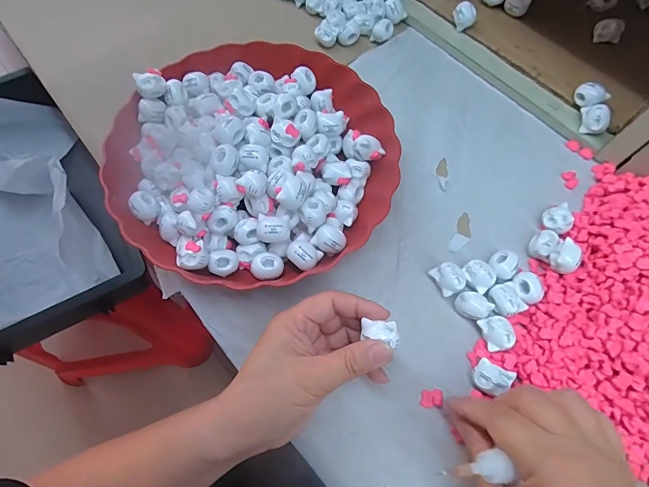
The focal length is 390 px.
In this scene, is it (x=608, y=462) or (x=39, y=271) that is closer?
(x=608, y=462)

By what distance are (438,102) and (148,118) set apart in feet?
0.944

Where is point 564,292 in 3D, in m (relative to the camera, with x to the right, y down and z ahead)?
(0.187, 0.038, 0.326)

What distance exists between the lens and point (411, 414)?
0.966ft

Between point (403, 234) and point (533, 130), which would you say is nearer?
point (403, 234)

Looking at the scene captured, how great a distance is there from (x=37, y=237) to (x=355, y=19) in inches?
23.21

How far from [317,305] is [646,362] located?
0.755 feet

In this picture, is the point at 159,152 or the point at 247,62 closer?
the point at 159,152

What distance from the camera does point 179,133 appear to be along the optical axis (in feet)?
1.103

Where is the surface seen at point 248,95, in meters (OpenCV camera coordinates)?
(-0.068, -0.132, 0.345)

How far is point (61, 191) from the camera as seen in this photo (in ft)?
1.546

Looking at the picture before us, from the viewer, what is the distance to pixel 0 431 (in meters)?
0.930

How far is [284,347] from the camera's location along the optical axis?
0.255 m

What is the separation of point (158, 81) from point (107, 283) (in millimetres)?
283

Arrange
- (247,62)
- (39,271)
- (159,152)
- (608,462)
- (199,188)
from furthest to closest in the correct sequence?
(39,271) → (247,62) → (159,152) → (199,188) → (608,462)

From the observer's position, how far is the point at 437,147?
1.301ft

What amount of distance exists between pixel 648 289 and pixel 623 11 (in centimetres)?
34.0

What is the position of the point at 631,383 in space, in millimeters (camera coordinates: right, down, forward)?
(212, 98, 293)

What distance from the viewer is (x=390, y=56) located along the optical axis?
1.427 feet

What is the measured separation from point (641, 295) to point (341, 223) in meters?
0.224

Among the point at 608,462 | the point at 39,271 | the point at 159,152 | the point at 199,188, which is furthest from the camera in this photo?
the point at 39,271

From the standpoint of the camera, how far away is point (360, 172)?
35.3 centimetres

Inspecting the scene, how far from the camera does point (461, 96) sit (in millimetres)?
423
